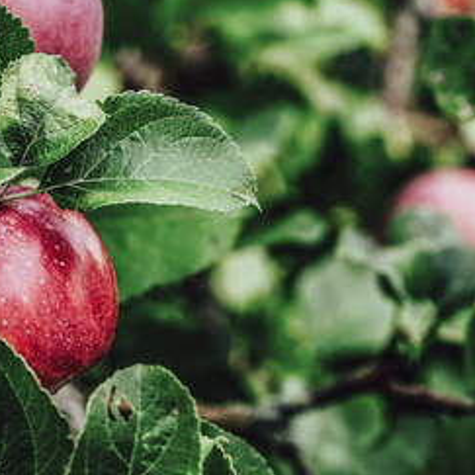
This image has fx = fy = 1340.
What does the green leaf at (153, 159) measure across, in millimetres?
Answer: 36 mm
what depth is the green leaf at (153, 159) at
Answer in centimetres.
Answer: 44.5 cm
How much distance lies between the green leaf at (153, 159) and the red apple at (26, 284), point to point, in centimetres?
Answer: 5.8 cm
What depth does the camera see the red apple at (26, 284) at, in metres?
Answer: 0.434 m
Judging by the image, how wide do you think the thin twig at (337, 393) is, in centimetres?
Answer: 1.0 cm
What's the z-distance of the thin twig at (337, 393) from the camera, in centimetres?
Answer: 68.2 cm
